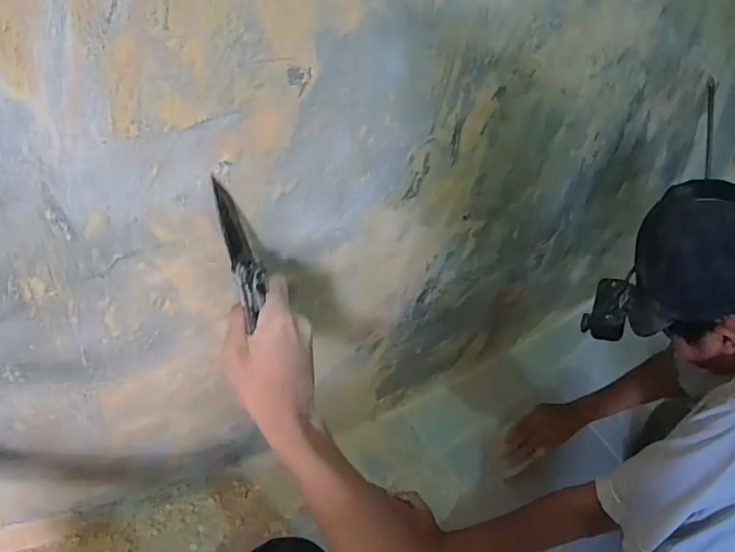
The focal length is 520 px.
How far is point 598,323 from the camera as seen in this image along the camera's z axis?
25.83 inches

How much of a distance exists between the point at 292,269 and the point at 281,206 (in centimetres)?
8.0

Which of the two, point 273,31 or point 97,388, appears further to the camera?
point 97,388

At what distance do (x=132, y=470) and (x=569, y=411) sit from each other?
85.5cm

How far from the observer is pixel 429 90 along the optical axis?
44.8cm

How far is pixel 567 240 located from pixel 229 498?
760mm

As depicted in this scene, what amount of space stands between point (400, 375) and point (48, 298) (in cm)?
63.9

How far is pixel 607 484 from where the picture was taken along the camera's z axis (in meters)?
0.593

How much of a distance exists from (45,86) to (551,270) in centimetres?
96.1

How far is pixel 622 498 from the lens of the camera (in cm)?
56.8

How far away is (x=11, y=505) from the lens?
0.456 metres

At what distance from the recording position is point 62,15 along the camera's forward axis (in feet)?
0.720

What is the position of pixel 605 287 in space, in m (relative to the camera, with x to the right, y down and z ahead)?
(0.354, 0.011, 0.710)

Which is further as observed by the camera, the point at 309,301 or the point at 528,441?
the point at 528,441

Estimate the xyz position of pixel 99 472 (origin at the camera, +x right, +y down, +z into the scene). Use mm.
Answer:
(-303, 234, 523)

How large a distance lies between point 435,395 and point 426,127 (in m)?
0.664

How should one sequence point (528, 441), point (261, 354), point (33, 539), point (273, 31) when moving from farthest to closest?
point (528, 441) > point (33, 539) > point (261, 354) > point (273, 31)

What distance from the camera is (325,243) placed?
1.619 ft

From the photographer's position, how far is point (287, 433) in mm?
402

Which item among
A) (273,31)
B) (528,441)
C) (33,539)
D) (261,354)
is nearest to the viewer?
(273,31)

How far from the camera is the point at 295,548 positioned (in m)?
0.550

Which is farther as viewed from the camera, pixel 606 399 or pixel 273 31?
pixel 606 399

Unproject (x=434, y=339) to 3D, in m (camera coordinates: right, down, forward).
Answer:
(0.112, 0.101, 0.847)
